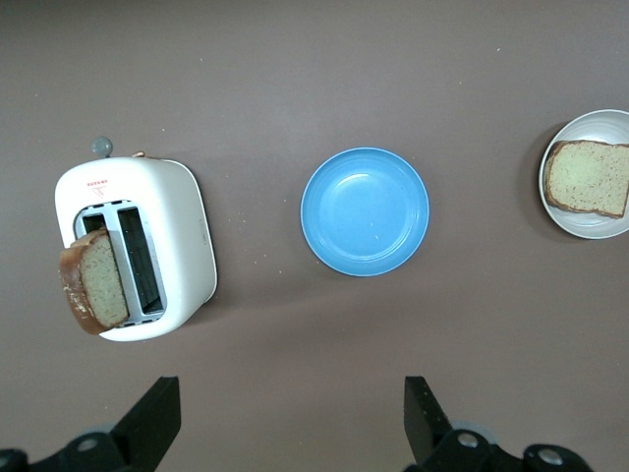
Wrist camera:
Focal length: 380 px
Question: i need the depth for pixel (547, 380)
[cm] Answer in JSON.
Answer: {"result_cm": 66.0}

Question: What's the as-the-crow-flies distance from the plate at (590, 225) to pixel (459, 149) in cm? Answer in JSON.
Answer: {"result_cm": 24.7}

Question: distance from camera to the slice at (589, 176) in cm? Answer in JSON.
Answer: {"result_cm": 58.8}

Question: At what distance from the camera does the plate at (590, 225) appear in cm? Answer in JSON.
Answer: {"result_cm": 61.0}

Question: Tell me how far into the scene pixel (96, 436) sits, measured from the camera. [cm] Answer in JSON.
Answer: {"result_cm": 10.8}

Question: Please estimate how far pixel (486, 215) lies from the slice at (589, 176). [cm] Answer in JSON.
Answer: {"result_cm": 16.4}

